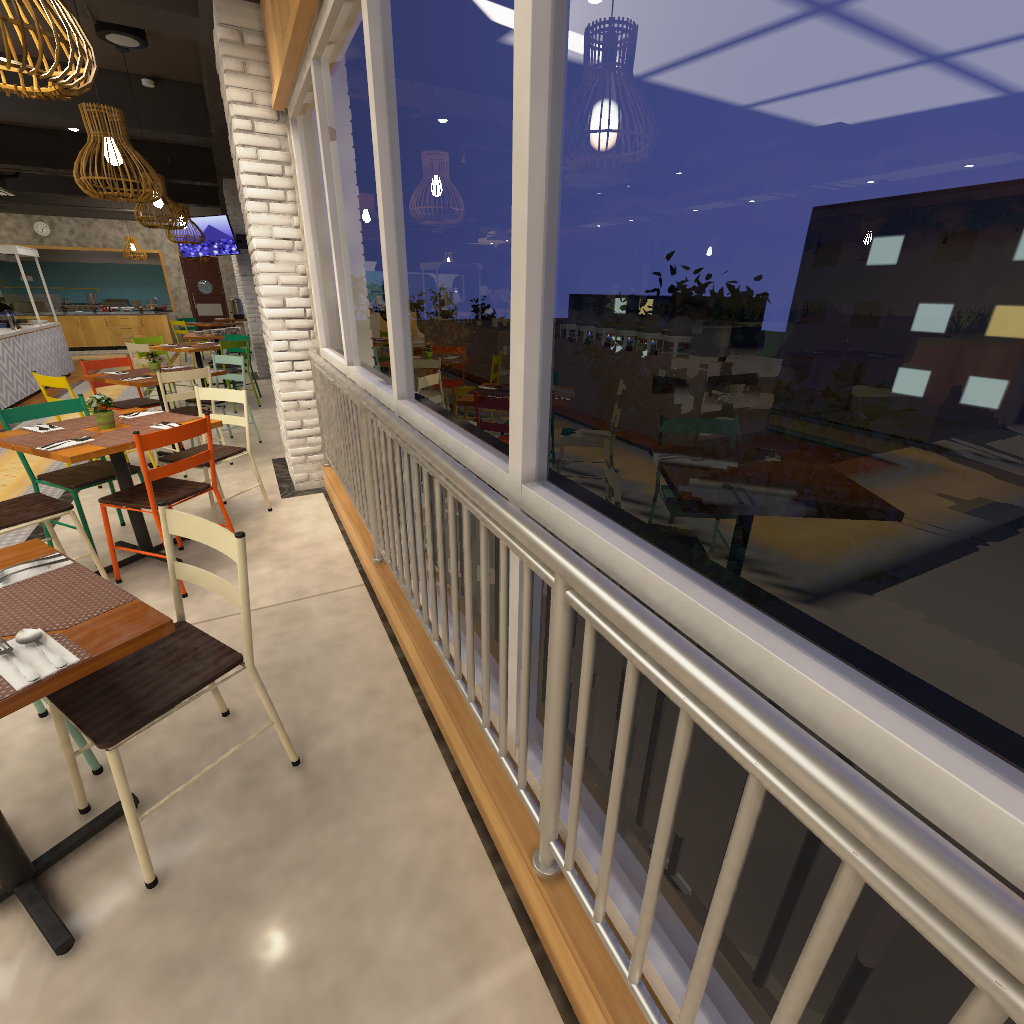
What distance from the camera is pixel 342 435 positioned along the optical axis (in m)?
2.786

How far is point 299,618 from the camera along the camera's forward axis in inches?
92.83

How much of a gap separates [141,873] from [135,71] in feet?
22.363

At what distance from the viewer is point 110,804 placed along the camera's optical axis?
59.14 inches

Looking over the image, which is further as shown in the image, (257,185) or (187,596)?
(257,185)

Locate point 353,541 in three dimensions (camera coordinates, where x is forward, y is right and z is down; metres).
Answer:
(2.958, -0.932, 0.174)

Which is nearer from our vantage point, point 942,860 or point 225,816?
point 942,860

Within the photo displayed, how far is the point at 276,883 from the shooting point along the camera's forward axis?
1310 mm

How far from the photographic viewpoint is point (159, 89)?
5009mm

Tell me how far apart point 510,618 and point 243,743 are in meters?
0.888

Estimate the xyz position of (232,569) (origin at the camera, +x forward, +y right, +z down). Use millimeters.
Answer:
(2757, -1532, 315)

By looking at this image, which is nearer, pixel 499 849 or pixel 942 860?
pixel 942 860

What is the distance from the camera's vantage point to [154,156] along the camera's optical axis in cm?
724.8

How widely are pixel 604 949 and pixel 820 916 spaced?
2.353 ft

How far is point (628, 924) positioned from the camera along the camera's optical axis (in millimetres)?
1010

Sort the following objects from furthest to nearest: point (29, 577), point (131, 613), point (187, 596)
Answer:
point (187, 596)
point (29, 577)
point (131, 613)

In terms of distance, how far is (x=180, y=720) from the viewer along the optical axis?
179.6cm

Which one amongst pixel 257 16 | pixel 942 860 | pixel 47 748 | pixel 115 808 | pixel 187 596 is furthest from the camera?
pixel 257 16

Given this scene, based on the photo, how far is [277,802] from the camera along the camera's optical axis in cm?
151.5

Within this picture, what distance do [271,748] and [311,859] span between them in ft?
1.462

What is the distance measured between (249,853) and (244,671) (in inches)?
31.45

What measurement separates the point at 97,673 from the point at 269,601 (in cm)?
113.6

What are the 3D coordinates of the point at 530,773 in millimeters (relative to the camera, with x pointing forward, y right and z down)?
(1335, 49, 694)
